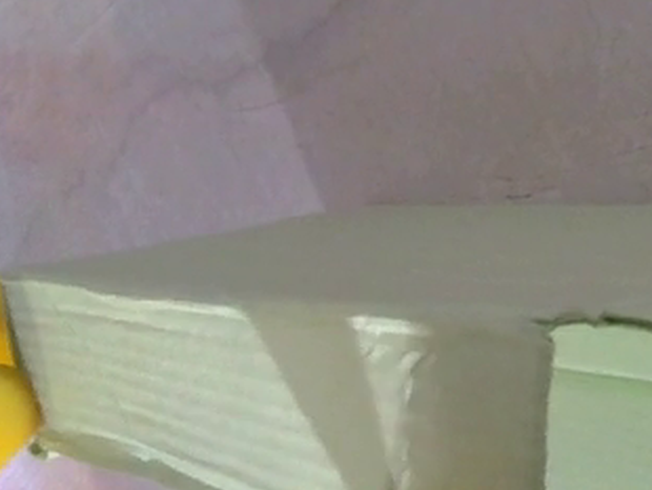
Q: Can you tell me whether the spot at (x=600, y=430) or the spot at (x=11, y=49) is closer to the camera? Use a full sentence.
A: Out of the spot at (x=600, y=430) and the spot at (x=11, y=49), closest to the camera is the spot at (x=600, y=430).
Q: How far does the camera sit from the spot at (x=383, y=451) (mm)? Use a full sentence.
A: The range from the camera to the spot at (x=383, y=451) is 87mm.
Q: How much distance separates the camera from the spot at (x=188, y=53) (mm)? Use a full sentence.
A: The spot at (x=188, y=53) lies at roughly 307mm from the camera.
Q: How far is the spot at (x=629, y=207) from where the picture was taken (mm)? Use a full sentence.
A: The depth of the spot at (x=629, y=207) is 163mm.
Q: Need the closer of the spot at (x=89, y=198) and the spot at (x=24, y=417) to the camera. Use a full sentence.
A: Weighing the spot at (x=89, y=198) against the spot at (x=24, y=417) for camera distance, the nearer is the spot at (x=24, y=417).
